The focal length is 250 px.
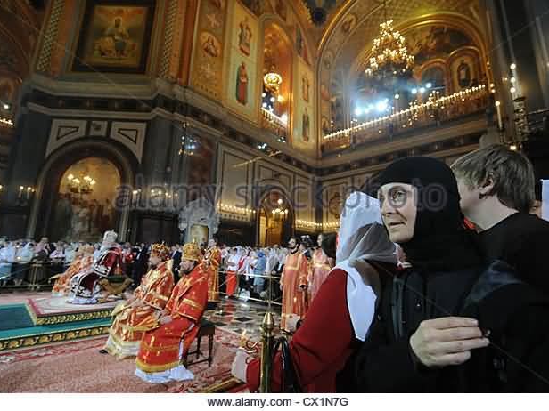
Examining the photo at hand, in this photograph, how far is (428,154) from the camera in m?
11.6

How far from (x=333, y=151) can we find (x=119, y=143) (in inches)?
421

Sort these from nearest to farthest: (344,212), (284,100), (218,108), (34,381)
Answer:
(344,212)
(34,381)
(218,108)
(284,100)

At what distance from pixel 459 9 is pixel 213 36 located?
13082 mm

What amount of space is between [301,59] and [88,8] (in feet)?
33.3

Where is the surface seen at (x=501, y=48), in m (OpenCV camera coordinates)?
(4.68, -3.24, 5.09)

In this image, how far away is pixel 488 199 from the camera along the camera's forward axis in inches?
36.8

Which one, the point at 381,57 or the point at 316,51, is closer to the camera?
the point at 381,57

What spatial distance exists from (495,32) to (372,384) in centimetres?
812

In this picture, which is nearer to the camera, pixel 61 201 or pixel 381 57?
pixel 61 201

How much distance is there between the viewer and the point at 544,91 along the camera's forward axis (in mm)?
3683

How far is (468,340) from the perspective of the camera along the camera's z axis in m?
0.51

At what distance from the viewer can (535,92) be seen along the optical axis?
389 centimetres

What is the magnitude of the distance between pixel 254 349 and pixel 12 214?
32.9ft

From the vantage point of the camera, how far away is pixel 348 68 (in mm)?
17126

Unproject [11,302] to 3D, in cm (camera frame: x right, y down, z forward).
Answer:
(-491, 180, 478)

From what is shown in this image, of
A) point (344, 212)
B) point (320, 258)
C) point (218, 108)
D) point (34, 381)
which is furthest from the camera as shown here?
point (218, 108)

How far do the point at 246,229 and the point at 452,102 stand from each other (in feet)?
37.6

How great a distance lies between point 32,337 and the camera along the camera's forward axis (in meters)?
3.14

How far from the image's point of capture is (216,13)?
34.4ft

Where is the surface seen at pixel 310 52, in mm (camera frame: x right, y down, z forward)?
(2256, -9560, 15576)

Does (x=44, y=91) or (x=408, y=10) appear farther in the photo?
(x=408, y=10)

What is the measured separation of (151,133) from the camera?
336 inches
